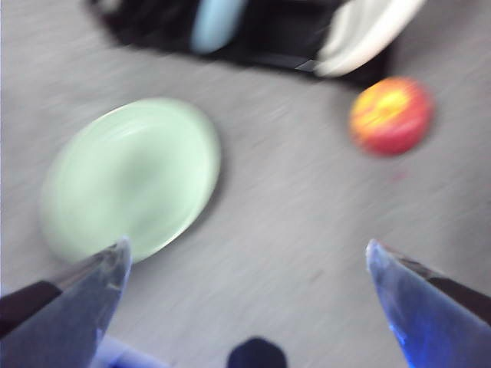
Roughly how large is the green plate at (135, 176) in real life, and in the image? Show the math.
Actual size ≈ 24.5 cm
Opposite edges: (49, 243), (210, 123)
Size in the image = √((210 - 49)² + (243 - 123)²) = 201 px
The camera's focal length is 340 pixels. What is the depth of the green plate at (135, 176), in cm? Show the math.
Distance = focal length × actual size / size in the image = 340 × 24.5 / 201 = 41.4 cm
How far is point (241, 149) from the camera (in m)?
0.425
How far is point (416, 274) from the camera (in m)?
0.104
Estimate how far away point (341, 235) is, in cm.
35.6
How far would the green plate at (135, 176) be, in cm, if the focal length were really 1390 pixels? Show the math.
Distance = focal length × actual size / size in the image = 1390 × 24.5 / 201 = 169.4 cm
